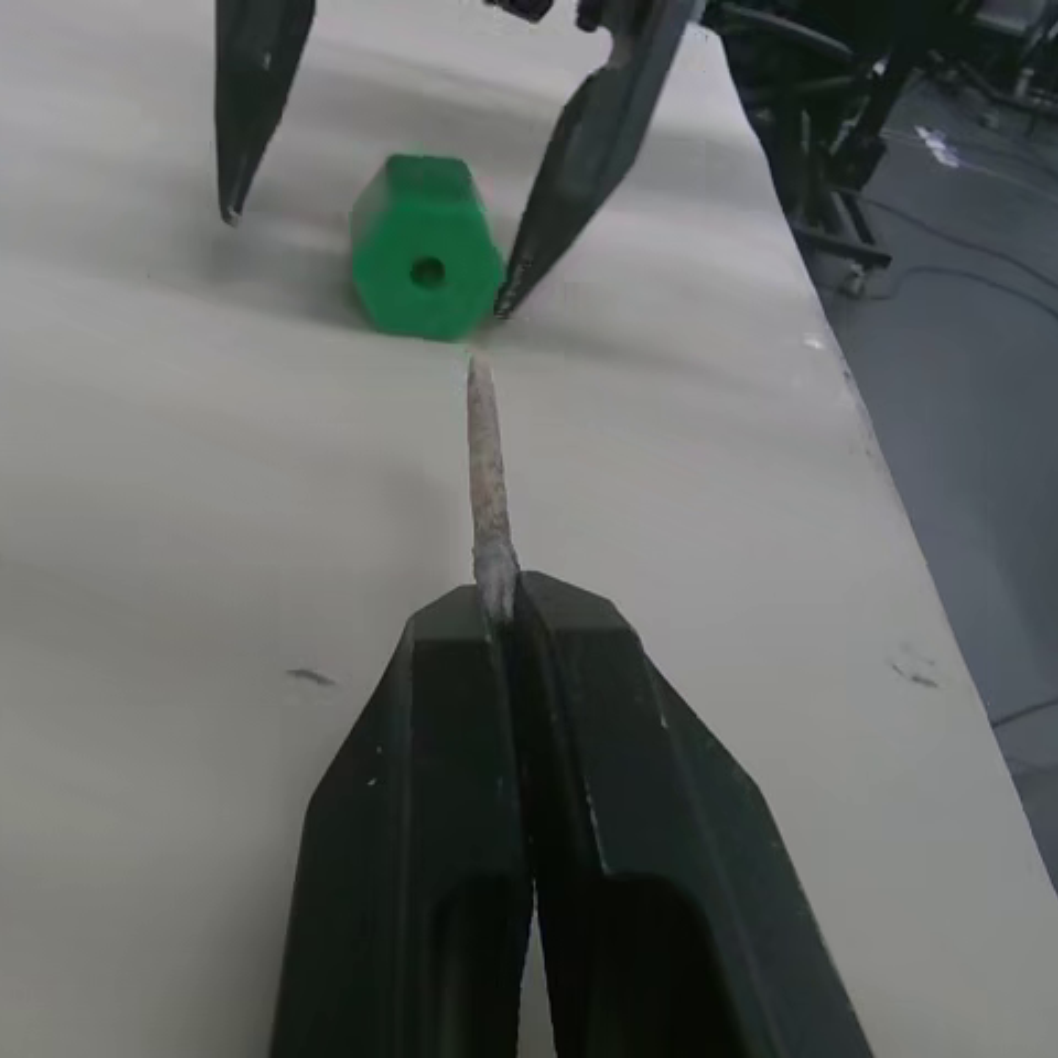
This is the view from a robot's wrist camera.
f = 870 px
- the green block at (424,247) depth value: 6.6 inches
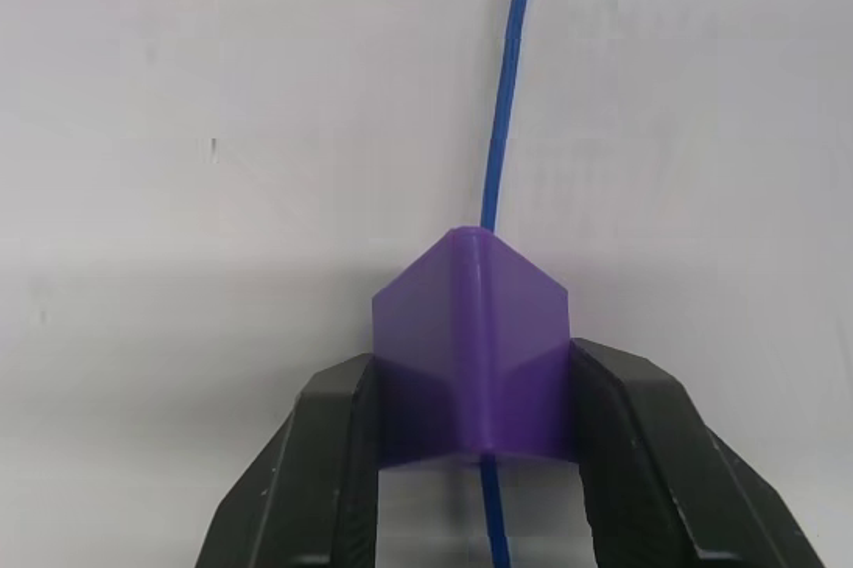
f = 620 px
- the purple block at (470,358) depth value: 3.0 inches
